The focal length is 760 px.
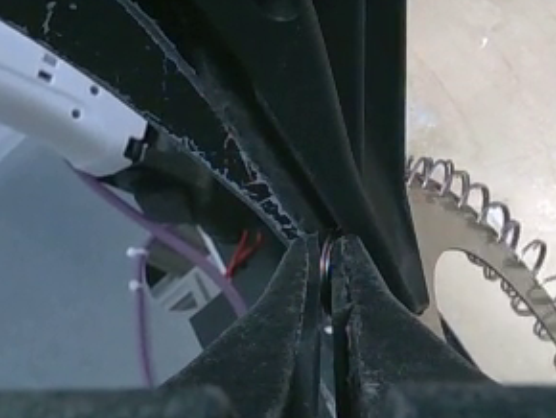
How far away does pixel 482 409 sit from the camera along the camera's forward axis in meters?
0.033

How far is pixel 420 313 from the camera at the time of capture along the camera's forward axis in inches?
6.53

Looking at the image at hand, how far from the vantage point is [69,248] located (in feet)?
2.263

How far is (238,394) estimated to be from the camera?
7.4 cm

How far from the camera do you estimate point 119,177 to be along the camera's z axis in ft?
1.571

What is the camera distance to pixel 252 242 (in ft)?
1.859

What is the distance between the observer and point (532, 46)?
51.7 cm

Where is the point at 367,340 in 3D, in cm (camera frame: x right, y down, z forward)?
(1.1, 1.6, 9.0)

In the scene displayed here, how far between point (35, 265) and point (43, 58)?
12.55 inches

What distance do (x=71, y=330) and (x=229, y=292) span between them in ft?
0.535

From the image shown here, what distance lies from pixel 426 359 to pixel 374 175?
0.078m

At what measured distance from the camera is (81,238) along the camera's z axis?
0.686m

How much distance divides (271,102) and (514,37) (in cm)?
44.3

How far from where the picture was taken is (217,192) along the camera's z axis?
0.524 m

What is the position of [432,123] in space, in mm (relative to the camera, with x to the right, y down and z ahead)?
(113, -62, 540)

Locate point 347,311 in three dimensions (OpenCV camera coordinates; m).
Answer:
(0.010, 0.014, 0.101)

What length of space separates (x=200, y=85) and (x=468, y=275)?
38.4 centimetres

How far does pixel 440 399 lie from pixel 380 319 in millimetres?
64
